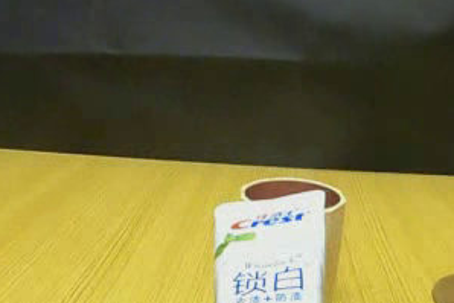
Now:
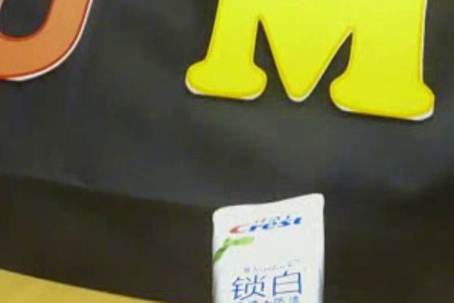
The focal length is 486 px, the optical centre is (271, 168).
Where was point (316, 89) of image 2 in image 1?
out of view
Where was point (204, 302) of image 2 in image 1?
[245, 158]
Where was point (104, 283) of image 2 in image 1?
[146, 150]
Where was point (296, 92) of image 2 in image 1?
out of view
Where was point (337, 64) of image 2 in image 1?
out of view
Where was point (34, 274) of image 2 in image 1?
[77, 151]
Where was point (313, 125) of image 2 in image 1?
out of view
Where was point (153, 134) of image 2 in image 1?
out of view
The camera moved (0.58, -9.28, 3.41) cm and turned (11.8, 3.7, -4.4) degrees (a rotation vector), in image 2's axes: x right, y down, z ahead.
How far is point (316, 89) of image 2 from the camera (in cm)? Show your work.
In image 1: out of view, so can't triangulate
Depth by eye ≈ 64.7 cm
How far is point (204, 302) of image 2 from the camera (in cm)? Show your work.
In image 1: (245, 158)
Lens distortion: too large to triangulate
Depth by eye ≈ 67.1 cm
